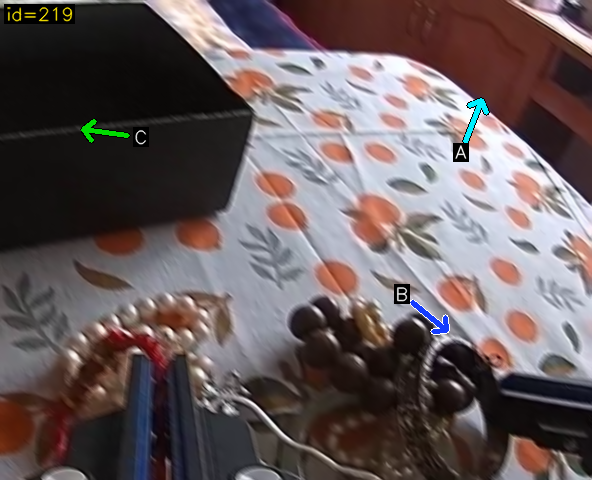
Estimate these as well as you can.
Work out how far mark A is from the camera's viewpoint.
143.5 centimeters.
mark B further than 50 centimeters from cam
No.
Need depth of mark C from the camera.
18.9 centimeters.
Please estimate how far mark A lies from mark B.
131.6 centimeters.
